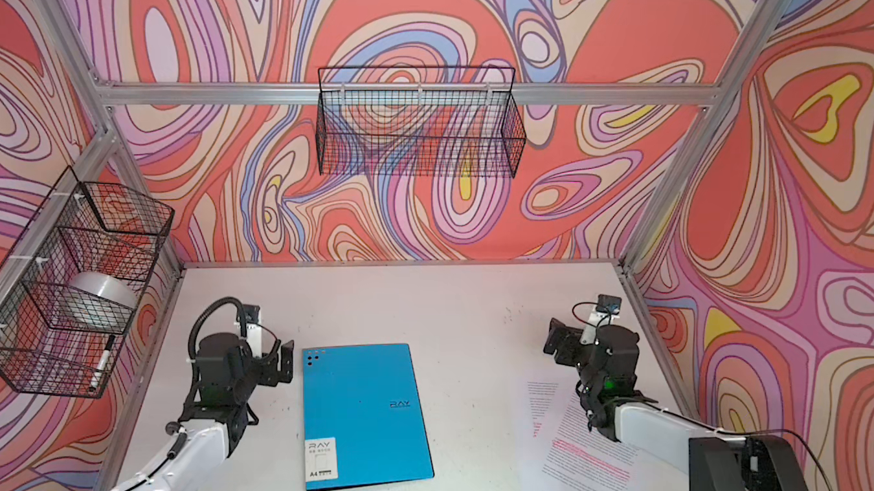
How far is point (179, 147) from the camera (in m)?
1.021
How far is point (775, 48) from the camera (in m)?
0.825
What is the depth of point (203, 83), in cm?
92.1
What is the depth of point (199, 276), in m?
1.256
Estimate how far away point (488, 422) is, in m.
0.941
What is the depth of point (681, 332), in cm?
106.8
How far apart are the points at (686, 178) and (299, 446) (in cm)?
102.0
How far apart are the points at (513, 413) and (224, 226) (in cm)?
81.3
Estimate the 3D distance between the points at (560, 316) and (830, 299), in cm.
49.1
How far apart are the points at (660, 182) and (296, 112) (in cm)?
84.0
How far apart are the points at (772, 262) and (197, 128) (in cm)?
111.0
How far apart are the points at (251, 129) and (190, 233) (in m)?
0.343
